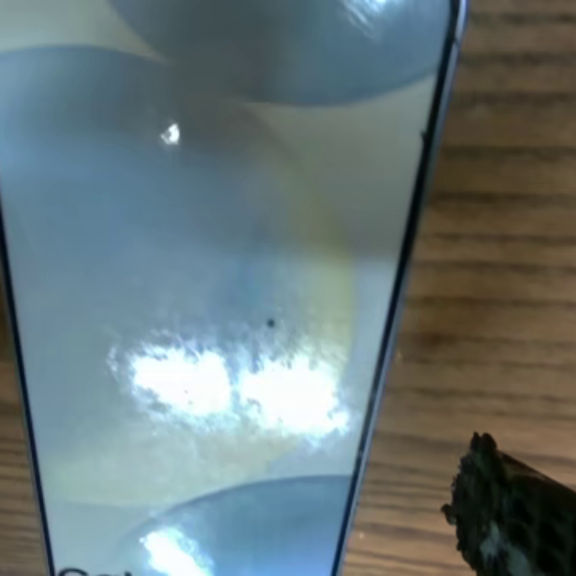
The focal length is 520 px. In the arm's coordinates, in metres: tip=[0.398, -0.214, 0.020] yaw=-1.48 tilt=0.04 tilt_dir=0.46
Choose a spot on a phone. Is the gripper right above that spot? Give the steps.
Phone: at (210, 130)
Spot straight below the gripper: (217, 411)
Offset right in the picture: about -0.002 m
Offset up in the picture: about 0.058 m
Picture right, in the arm's axes = (cos(yaw), sin(yaw)) = (cos(-1.48), sin(-1.48)) = (0.091, -0.996)
Picture up, in the arm's axes = (-sin(yaw), cos(yaw)) = (0.996, 0.091)
Move = offset right * picture right + offset up * picture up = -0.002 * (0.091, -0.996) + 0.058 * (0.996, 0.091) = (0.058, 0.007) m
Goal = tip + move = (0.398, -0.214) + (0.058, 0.007) = (0.456, -0.207) m
Distance to move = sqrt(0.058^2 + 0.007^2) = 0.058 m
Lined up (within 0.02 m)? 0.058 >= 0.02, so no
